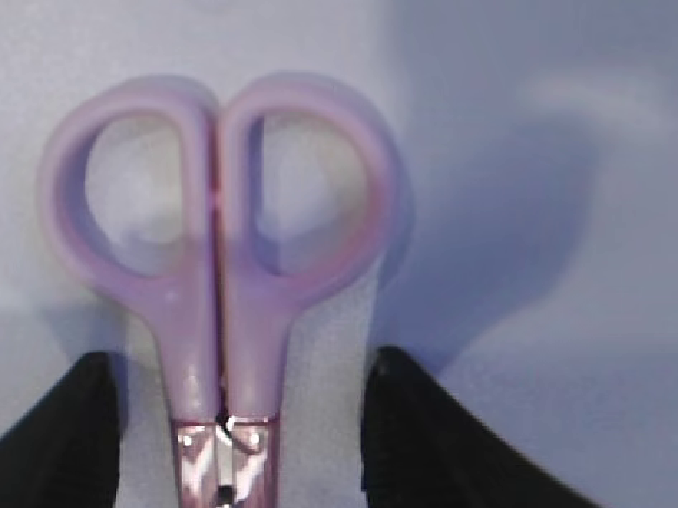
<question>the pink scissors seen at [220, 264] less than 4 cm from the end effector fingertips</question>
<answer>Yes.</answer>
